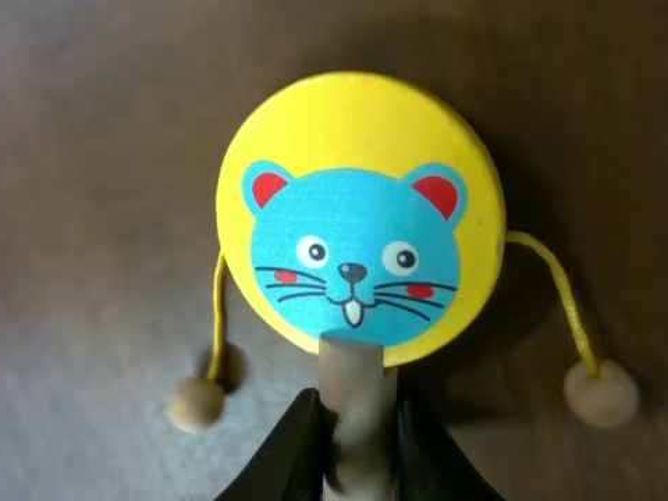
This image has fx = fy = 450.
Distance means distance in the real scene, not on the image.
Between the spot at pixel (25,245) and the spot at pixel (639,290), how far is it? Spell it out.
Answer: Thirteen centimetres
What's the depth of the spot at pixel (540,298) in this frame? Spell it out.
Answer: Eight centimetres
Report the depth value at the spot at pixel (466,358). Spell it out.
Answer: Nine centimetres
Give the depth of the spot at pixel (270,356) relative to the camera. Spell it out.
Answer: Ten centimetres
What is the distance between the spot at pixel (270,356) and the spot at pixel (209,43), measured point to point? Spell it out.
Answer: Six centimetres
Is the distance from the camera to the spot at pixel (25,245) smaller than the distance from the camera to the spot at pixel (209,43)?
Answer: No
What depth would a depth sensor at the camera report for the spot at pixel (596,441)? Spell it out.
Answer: Nine centimetres
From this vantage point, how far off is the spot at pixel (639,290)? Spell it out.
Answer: Seven centimetres
